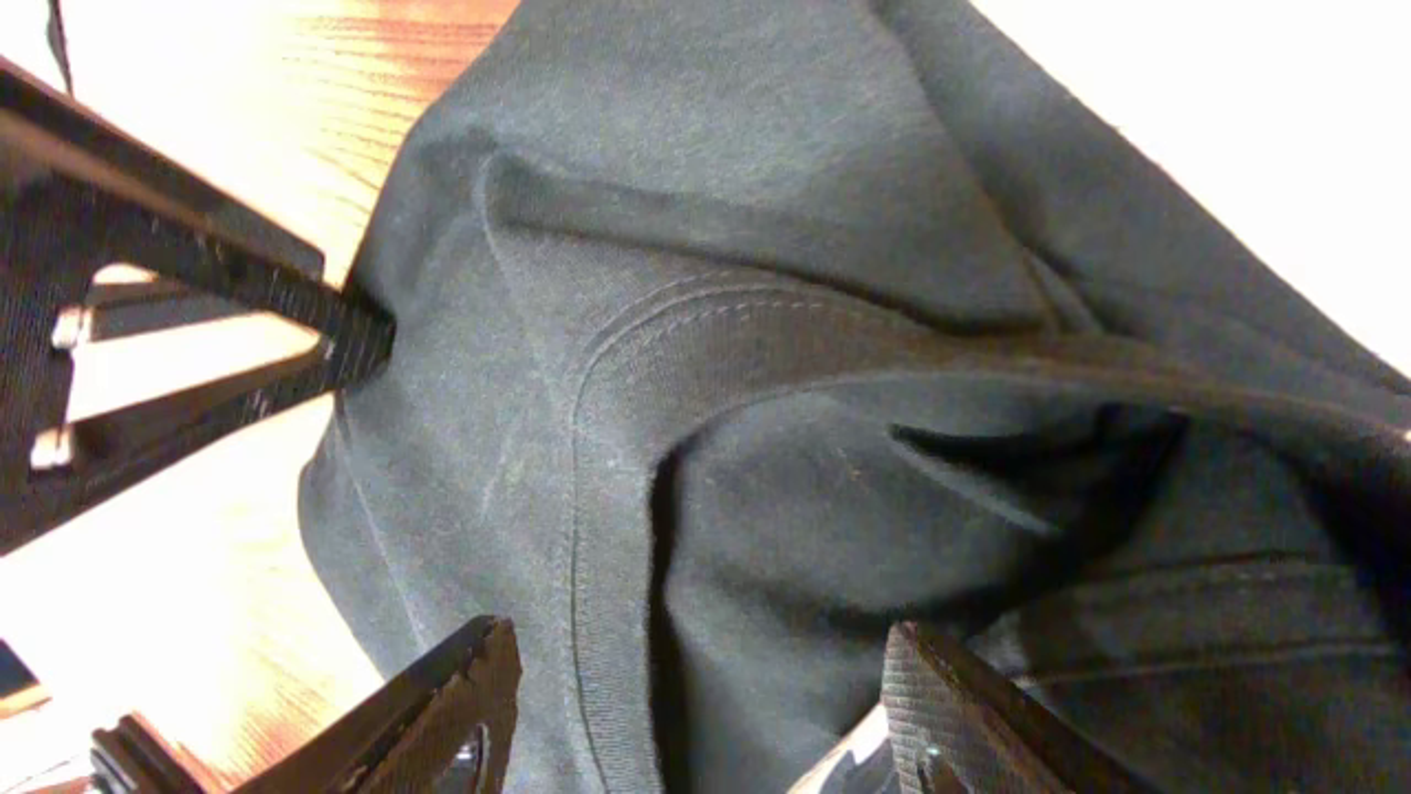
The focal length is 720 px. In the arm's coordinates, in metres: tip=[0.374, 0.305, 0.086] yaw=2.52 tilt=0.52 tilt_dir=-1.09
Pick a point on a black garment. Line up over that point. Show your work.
Black garment: pixel (849, 371)
Where the gripper would land: (841, 503)
Error right in the picture ≈ 0.004 m
Error up in the picture ≈ 0.032 m
Picture right, in the arm's axes = (cos(yaw), sin(yaw)) = (cos(2.52), sin(2.52)) = (-0.813, 0.582)
Picture up, in the arm's axes = (-sin(yaw), cos(yaw)) = (-0.582, -0.813)
Move = error right · picture right + error up · picture up = 0.004 · (-0.813, 0.582) + 0.032 · (-0.582, -0.813) = (-0.022, -0.024) m
Goal = tip + move = (0.374, 0.305) + (-0.022, -0.024) = (0.352, 0.281) m
Distance to move = √((-0.022)² + (-0.024)²) = 0.033 m
Lined up to begin with (within 0.02 m)? 0.033 ≥ 0.02, so no
